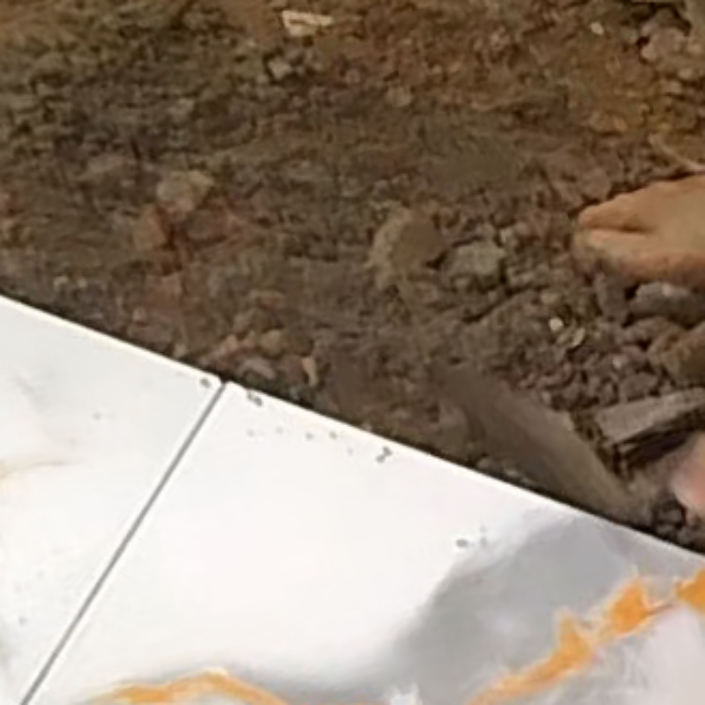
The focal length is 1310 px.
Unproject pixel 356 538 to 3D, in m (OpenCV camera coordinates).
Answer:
(0.003, 0.088, 0.641)

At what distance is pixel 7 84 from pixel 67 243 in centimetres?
13.4

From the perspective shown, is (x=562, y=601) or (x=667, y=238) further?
(x=667, y=238)

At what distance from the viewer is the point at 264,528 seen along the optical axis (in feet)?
2.117

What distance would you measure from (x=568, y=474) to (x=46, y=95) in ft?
1.394

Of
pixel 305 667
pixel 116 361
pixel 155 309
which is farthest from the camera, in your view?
pixel 155 309

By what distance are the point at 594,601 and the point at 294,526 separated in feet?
0.481

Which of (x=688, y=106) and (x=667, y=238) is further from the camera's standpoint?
(x=688, y=106)

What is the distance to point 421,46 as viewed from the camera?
859 millimetres

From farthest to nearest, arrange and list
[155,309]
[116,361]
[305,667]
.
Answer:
[155,309], [116,361], [305,667]

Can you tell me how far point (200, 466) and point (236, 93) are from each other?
0.281 m

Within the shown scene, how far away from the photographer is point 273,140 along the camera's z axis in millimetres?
819

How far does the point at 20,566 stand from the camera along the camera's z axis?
641 millimetres

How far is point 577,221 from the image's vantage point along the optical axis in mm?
794

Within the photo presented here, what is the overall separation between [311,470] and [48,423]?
0.135 metres

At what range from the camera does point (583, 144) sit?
0.826 m

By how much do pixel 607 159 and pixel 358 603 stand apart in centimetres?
34.7

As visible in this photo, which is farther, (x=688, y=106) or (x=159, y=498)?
(x=688, y=106)

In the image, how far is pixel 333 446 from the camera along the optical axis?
0.666 m

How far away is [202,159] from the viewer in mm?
807

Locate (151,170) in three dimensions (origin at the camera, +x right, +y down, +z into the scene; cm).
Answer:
(-12.1, -11.0, 80.3)

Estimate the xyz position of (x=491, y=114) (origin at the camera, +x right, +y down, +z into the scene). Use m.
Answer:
(0.089, -0.153, 0.835)

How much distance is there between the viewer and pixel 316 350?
73.8 cm
